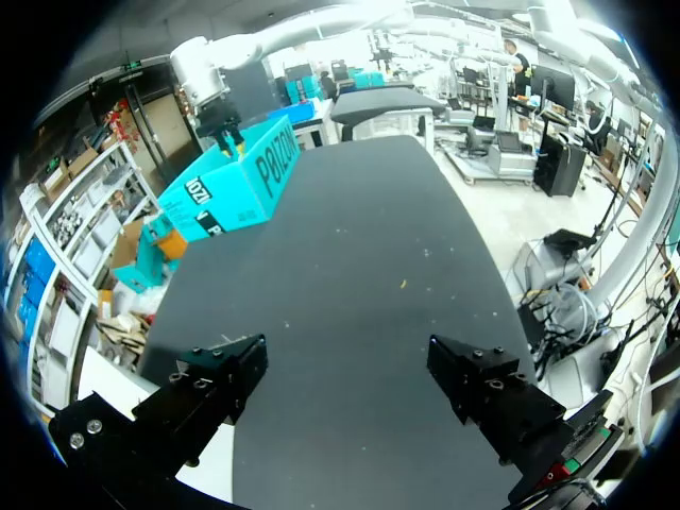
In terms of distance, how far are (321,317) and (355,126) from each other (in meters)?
1.266

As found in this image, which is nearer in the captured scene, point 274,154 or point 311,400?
point 311,400

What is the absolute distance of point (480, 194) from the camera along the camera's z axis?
1.504 meters

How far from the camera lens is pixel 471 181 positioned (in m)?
1.574

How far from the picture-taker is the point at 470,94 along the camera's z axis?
8.542ft

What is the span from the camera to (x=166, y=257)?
1359 mm

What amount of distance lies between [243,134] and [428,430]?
91.5 cm

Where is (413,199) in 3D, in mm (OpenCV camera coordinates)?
(138, -125, 431)

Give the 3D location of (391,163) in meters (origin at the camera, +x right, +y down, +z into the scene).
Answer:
(0.121, -0.260, 0.551)

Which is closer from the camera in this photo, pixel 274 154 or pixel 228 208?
pixel 228 208

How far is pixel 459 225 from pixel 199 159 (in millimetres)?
738

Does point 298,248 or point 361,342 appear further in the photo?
point 298,248

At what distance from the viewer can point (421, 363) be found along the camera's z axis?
0.232 metres

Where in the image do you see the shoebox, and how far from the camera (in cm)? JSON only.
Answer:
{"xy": [228, 191], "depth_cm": 40.5}

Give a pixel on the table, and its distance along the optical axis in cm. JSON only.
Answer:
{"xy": [350, 265], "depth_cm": 35.0}

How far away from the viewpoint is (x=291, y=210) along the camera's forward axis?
0.486m

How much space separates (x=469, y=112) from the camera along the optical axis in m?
2.271

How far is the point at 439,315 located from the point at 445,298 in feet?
0.090

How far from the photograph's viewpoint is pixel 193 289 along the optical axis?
38.8 cm
